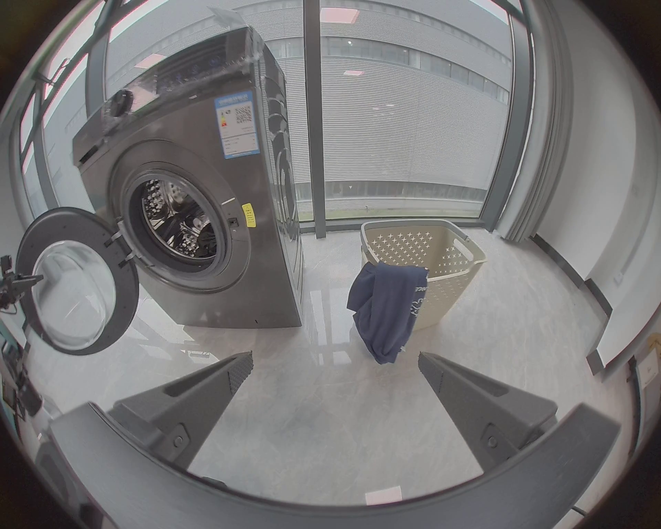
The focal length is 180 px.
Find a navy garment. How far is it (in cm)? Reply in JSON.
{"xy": [386, 294], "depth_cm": 40.9}
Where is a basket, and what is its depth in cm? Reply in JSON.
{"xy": [434, 245], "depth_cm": 66.0}
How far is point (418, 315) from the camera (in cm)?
55.8
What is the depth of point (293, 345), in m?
0.62
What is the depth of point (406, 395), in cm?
46.9
